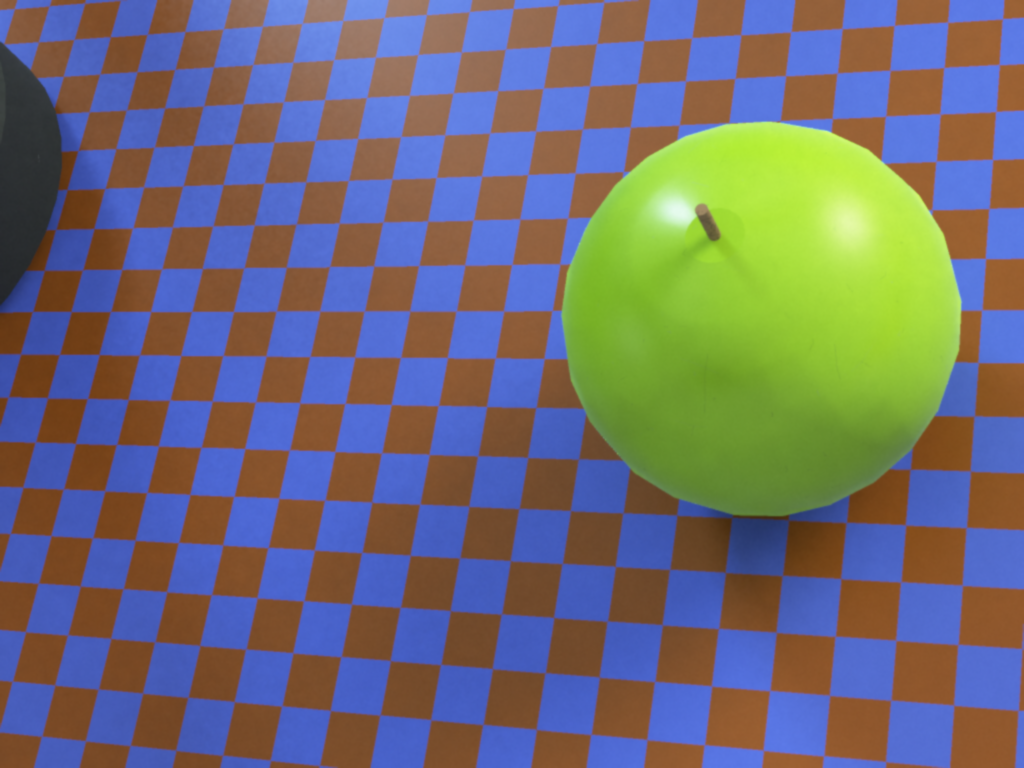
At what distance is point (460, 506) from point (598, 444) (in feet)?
0.116

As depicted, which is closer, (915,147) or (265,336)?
(915,147)

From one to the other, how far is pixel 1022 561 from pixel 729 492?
6.7 centimetres

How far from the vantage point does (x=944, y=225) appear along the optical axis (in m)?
0.402

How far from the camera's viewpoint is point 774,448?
0.336 metres

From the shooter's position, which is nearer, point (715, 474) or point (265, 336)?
point (715, 474)

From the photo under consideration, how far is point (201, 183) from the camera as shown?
0.482m

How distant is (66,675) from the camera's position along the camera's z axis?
17.10 inches

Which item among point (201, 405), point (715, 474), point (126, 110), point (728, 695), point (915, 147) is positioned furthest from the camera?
point (126, 110)

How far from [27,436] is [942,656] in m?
0.242

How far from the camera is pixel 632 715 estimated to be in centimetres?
38.1

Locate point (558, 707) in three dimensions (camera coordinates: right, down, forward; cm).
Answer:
(1.0, 7.0, 38.8)

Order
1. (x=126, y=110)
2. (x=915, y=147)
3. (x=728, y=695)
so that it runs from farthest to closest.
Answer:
1. (x=126, y=110)
2. (x=915, y=147)
3. (x=728, y=695)

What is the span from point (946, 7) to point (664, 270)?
133 millimetres

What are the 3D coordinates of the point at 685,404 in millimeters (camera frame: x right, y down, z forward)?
(33, 4, 336)

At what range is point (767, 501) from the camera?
34.9 cm

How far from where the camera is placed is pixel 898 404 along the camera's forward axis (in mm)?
338

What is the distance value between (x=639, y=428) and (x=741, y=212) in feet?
0.151

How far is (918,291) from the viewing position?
33.7 cm

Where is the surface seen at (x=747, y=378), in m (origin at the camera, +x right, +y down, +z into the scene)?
(0.043, -0.001, 0.330)

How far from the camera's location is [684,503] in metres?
0.397

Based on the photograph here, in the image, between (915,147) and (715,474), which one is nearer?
(715,474)
